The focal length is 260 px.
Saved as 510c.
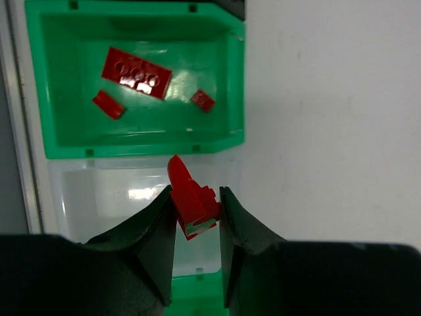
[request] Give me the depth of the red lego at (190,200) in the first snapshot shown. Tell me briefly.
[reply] Close to 0.12 m.
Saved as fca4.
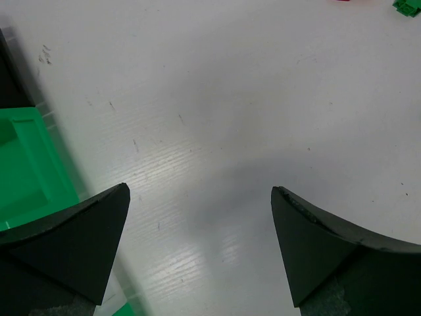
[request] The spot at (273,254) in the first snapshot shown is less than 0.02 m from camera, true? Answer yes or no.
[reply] no
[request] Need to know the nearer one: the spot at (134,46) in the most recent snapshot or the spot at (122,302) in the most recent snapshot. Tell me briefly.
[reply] The spot at (122,302) in the most recent snapshot, it seems.
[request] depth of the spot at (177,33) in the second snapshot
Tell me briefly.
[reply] Depth: 0.32 m.
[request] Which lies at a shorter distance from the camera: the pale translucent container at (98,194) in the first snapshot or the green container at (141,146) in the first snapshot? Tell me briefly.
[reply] The green container is closest.
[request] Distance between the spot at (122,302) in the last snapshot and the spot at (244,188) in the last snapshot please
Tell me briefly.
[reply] ~0.18 m
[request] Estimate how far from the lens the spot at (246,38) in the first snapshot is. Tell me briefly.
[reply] It's 0.28 m away.
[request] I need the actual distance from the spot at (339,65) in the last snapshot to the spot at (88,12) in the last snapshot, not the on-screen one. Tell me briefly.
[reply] About 0.32 m, straight-line.
